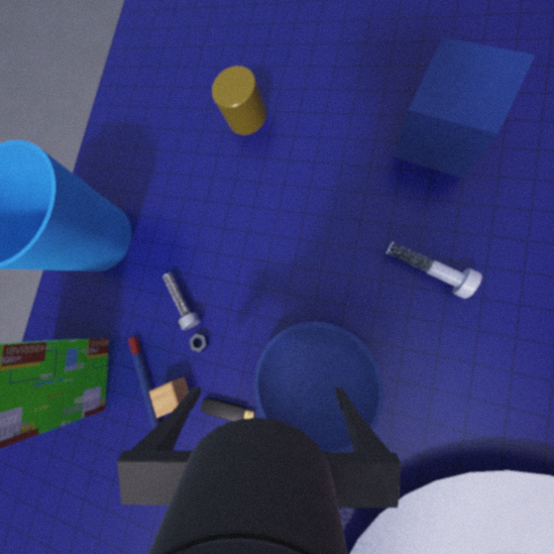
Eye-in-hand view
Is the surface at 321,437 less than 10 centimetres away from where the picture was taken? No
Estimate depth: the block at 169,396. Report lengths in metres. 0.213 metres
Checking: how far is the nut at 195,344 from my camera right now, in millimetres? 233 millimetres
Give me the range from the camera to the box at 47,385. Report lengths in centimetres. 20.0 centimetres
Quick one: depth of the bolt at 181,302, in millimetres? 234 millimetres
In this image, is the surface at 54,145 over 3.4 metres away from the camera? No
